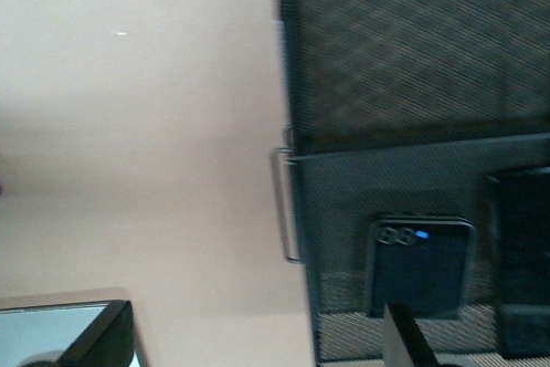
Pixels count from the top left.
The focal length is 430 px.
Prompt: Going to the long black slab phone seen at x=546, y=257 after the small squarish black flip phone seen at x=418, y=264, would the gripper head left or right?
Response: Right.

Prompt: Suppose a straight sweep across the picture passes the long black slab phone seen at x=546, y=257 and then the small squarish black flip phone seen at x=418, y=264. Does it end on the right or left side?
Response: Left.

